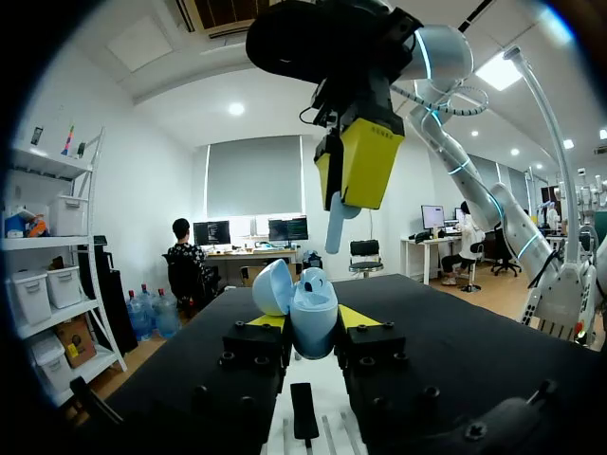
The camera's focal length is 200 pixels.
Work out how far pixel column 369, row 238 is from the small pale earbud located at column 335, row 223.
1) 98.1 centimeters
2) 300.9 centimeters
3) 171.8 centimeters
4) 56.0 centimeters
2)
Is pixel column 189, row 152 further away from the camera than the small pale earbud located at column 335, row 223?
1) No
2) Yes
2)
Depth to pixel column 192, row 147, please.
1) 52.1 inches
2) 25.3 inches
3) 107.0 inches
3)
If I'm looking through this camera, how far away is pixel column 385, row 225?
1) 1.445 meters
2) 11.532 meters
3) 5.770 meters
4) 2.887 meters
4)
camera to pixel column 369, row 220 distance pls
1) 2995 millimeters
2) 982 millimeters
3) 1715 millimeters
1)
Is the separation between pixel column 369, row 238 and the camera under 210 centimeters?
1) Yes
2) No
2)
